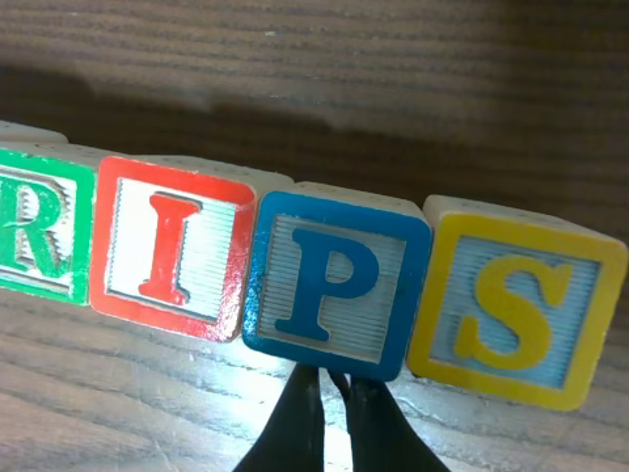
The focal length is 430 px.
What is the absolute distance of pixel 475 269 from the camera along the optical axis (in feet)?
0.224

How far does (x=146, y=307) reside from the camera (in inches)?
3.14

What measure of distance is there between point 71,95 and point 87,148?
0.050 feet

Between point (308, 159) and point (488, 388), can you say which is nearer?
point (488, 388)

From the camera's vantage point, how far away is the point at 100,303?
0.267 feet

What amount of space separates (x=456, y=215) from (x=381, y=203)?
0.55 inches

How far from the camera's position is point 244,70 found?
3.90 inches

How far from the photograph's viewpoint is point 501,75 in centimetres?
9.0

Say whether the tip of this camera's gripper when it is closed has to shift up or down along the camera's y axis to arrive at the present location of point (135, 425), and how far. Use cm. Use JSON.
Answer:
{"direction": "down", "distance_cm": 2.0}

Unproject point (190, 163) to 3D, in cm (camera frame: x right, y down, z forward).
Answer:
(-2.6, -1.5, 8.9)

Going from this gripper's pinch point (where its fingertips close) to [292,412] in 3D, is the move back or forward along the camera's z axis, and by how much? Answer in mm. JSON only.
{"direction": "back", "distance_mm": 26}

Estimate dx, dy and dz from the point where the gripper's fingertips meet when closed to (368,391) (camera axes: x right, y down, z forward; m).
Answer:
(0.008, -0.007, -0.021)

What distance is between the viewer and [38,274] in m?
0.083

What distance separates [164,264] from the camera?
77mm

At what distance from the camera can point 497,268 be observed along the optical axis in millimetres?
68

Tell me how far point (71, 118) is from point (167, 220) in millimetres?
56

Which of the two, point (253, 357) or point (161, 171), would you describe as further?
point (253, 357)

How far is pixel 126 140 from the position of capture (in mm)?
107

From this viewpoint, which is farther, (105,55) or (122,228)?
(105,55)

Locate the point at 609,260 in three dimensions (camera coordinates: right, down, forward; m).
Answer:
(0.046, 0.004, 0.064)

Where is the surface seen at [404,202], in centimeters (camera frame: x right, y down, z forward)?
(1.8, -0.7, 8.7)

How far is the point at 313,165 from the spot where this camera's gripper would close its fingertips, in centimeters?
5.1

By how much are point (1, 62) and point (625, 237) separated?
15.6cm

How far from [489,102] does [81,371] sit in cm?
12.8
